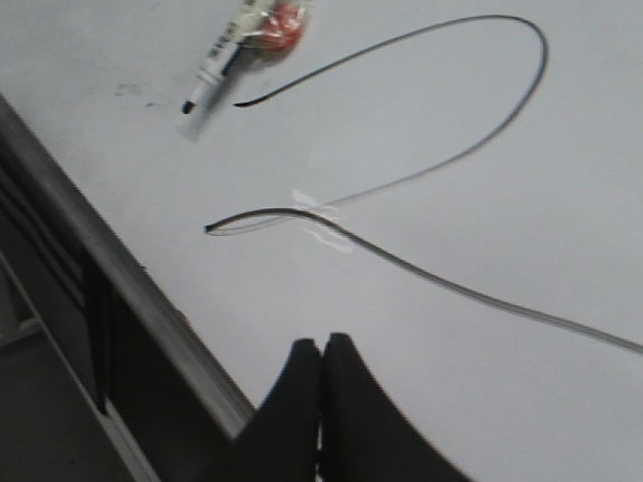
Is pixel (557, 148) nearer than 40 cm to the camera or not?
yes

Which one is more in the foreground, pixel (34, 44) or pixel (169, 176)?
pixel (169, 176)

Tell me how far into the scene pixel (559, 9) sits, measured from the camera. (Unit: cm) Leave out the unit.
25.5

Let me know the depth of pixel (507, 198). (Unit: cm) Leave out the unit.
24.9

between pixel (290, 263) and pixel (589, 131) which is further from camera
pixel (290, 263)

